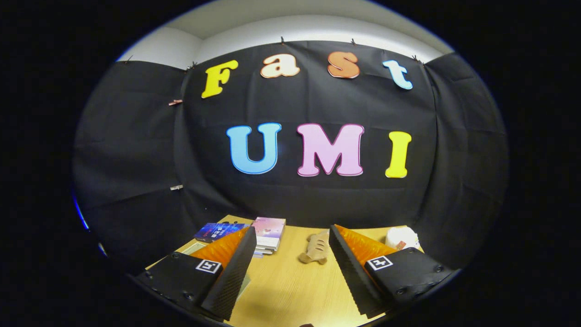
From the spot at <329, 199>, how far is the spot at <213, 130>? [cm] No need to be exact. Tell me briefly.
Best guess: 89 cm.
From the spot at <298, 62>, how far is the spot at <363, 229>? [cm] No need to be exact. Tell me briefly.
Best guess: 116 cm.
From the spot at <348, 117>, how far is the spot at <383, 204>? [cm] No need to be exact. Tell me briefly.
Best guess: 60 cm.
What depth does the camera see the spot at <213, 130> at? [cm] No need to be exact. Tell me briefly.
Looks like 90 cm.
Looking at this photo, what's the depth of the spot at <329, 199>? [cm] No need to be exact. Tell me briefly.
About 79 cm.
